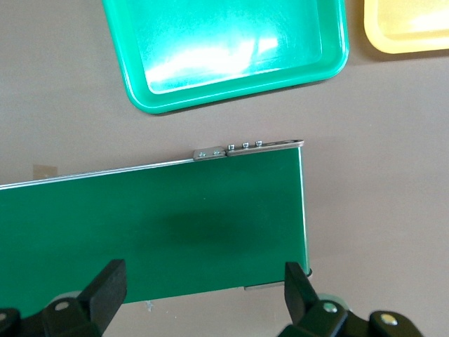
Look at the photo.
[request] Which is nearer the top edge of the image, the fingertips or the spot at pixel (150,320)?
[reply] the fingertips
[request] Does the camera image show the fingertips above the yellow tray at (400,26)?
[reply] no
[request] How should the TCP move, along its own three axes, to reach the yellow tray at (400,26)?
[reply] right 21.9cm, then up 21.1cm, then forward 18.0cm
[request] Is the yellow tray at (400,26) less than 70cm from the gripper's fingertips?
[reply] yes
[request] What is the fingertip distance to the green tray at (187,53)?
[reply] 25.0cm
